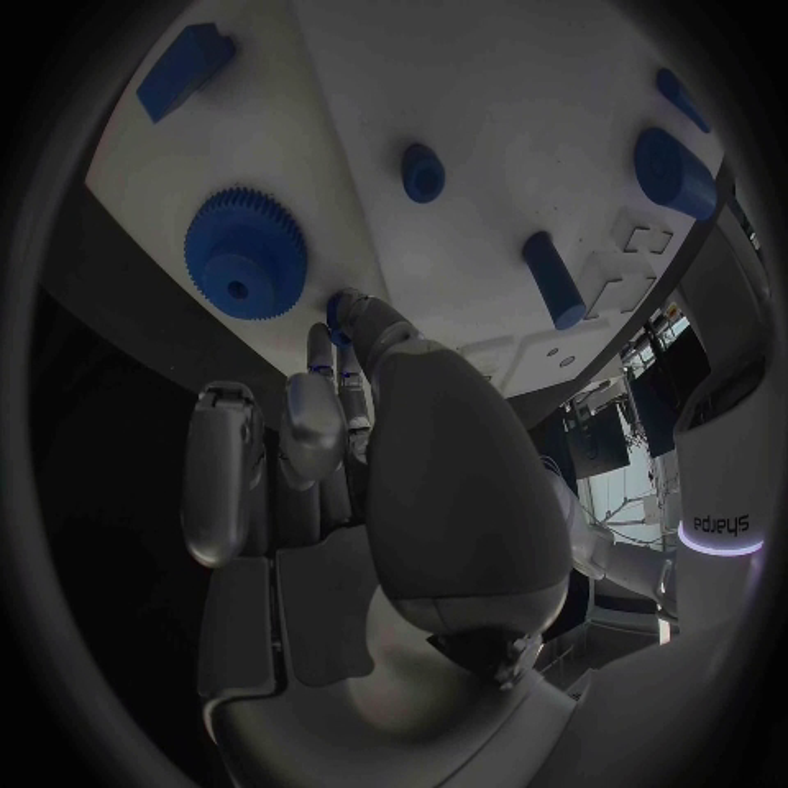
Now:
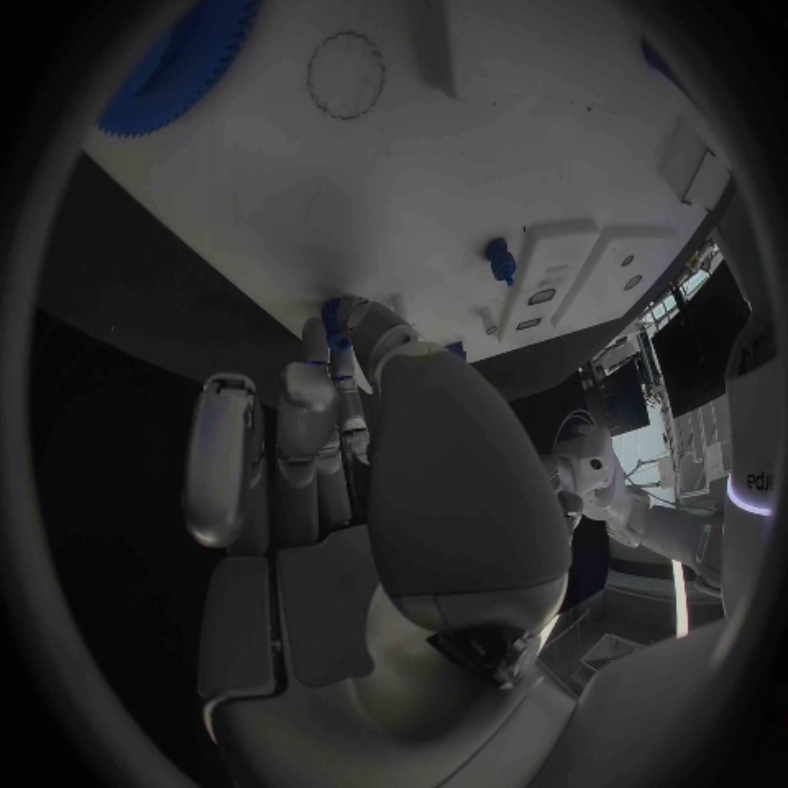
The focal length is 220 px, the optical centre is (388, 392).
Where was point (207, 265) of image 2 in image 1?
[263, 359]
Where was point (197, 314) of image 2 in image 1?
[248, 379]
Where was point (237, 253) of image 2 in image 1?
[283, 359]
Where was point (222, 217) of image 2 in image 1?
[278, 344]
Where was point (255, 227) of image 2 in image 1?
[296, 350]
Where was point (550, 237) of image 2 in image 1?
[476, 351]
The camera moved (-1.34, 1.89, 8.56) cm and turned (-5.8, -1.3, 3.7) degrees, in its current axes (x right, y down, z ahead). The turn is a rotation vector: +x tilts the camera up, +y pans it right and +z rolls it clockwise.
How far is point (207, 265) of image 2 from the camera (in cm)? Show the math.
Match in image 1: (263, 359)
Lens distortion: too large to triangulate
Depth ≈ 8.0 cm
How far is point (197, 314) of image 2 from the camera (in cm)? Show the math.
Match in image 1: (248, 379)
Lens distortion: too large to triangulate
Depth ≈ 10.4 cm
